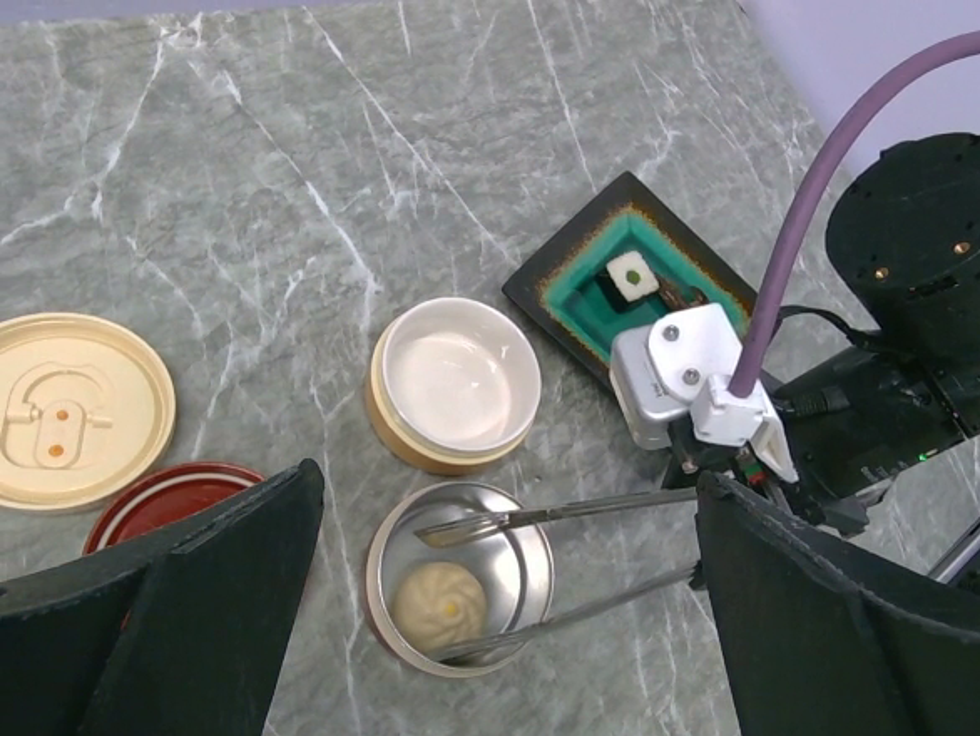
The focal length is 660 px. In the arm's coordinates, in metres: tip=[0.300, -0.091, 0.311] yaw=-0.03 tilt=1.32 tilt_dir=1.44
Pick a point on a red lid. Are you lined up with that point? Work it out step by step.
Red lid: pixel (188, 489)
Going straight down, the gripper lands at: (339, 616)
Gap right in the image ≈ -0.098 m
Gap up in the image ≈ 0.064 m
Image right, in the arm's axes = (cos(yaw), sin(yaw)) = (cos(-0.03), sin(-0.03)) = (1.000, -0.030)
Image up, in the arm's axes = (-sin(yaw), cos(yaw)) = (0.030, 1.000)
Move = gap right × image right + gap up × image up = -0.098 × (1.000, -0.030) + 0.064 × (0.030, 1.000) = (-0.096, 0.067) m
Goal = tip + move = (0.300, -0.091) + (-0.096, 0.067) = (0.204, -0.024) m
Distance to move = √((-0.096)² + 0.067²) = 0.117 m
Lined up (within 0.02 m)? 0.117 ≥ 0.02, so no
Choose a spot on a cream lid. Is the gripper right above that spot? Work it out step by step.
Cream lid: pixel (87, 393)
Going straight down, the gripper lands at: (339, 616)
Gap right in the image ≈ -0.162 m
Gap up in the image ≈ 0.114 m
Image right, in the arm's axes = (cos(yaw), sin(yaw)) = (cos(-0.03), sin(-0.03)) = (1.000, -0.030)
Image up, in the arm's axes = (-sin(yaw), cos(yaw)) = (0.030, 1.000)
Move = gap right × image right + gap up × image up = -0.162 × (1.000, -0.030) + 0.114 × (0.030, 1.000) = (-0.159, 0.119) m
Goal = tip + move = (0.300, -0.091) + (-0.159, 0.119) = (0.141, 0.028) m
Distance to move = √((-0.159)² + 0.119²) = 0.199 m
Lined up (within 0.02 m)? 0.199 ≥ 0.02, so no
